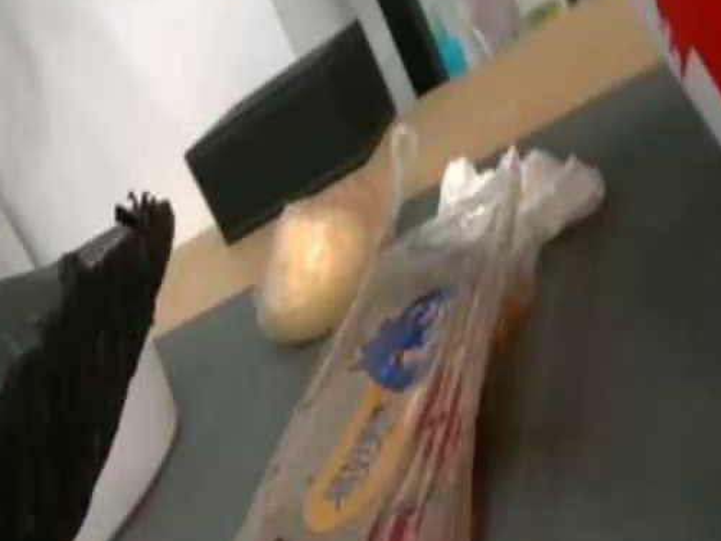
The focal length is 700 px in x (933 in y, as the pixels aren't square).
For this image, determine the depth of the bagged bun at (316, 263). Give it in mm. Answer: 462 mm.
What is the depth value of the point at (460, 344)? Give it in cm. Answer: 28.1 cm.
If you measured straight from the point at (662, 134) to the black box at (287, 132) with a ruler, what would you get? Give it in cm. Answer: 44.1 cm.
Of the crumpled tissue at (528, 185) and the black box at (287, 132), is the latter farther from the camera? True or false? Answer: True.
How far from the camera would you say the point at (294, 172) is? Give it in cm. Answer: 76.5 cm.
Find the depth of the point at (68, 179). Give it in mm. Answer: 1053 mm.
